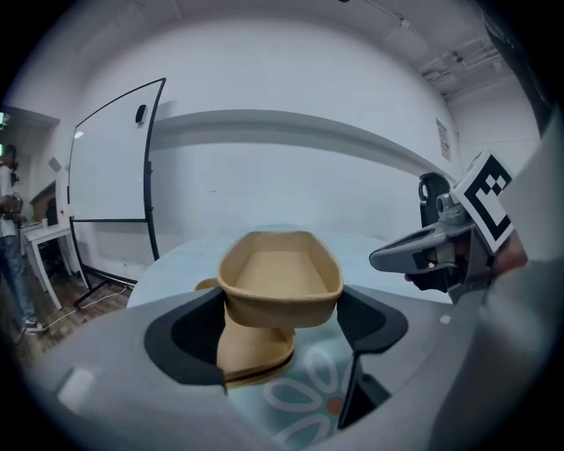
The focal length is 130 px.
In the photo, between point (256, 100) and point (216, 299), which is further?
point (256, 100)

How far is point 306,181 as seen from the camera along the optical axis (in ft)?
3.089

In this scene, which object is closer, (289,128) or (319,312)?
(319,312)

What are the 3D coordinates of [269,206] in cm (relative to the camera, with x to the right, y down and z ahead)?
(-9.0, -11.8, 93.8)

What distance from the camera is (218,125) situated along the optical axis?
0.777 meters

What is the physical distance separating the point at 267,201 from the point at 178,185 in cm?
67.6

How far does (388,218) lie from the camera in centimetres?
111.3

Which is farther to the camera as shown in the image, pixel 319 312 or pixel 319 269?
pixel 319 269

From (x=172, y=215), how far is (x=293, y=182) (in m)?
0.949

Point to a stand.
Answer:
(110, 155)

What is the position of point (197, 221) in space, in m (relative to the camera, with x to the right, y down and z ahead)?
(-0.615, -0.011, 0.883)

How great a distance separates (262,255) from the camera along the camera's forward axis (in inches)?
6.37

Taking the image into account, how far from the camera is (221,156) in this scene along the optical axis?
0.826 metres

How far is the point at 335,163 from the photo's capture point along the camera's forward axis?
0.946 m

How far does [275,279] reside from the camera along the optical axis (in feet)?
0.415

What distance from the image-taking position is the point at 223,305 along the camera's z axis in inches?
2.83

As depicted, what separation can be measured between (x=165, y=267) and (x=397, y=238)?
1837 mm

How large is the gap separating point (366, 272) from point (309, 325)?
1.174ft
